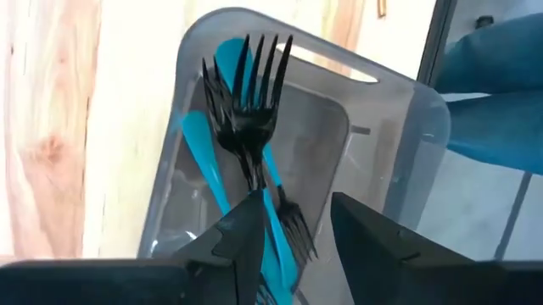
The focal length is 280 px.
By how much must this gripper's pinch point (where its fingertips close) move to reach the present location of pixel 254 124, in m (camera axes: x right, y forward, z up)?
(-0.020, 0.031, 0.035)

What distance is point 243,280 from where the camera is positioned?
6.6 centimetres

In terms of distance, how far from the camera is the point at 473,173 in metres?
1.410

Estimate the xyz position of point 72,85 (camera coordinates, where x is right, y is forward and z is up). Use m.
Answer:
(-0.119, 0.160, 0.042)

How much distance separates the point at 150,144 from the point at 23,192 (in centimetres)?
7.8

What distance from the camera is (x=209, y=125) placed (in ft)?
0.591

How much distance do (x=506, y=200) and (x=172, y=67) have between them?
1.949 metres

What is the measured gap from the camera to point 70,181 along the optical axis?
171 millimetres

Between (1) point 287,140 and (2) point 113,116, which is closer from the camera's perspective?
(2) point 113,116

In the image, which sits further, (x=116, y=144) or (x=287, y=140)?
(x=287, y=140)

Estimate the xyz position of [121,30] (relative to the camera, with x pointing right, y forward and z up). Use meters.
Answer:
(-0.090, 0.162, 0.075)

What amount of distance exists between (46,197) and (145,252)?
71 millimetres

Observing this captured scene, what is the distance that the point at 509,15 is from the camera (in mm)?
1291

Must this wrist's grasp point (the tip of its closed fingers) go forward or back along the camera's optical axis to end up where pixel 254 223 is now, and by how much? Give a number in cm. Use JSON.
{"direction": "back", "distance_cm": 3.1}

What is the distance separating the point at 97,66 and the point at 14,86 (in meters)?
0.044

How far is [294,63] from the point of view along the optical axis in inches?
7.75

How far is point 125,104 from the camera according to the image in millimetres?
171

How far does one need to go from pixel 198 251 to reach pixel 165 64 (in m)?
0.146

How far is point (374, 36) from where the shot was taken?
0.211 metres

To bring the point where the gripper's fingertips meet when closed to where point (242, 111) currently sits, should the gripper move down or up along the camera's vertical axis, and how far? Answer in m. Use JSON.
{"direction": "up", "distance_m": 0.041}

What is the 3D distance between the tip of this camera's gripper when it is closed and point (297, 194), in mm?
110

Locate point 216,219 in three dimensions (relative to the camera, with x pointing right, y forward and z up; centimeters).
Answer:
(-4.2, 20.4, -4.8)

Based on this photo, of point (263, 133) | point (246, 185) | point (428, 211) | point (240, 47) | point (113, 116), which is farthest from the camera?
point (428, 211)

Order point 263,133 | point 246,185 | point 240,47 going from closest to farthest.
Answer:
1. point 240,47
2. point 263,133
3. point 246,185

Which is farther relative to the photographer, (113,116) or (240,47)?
(113,116)

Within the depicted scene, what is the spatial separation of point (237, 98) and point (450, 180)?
154.5 cm

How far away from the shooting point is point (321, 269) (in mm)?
241
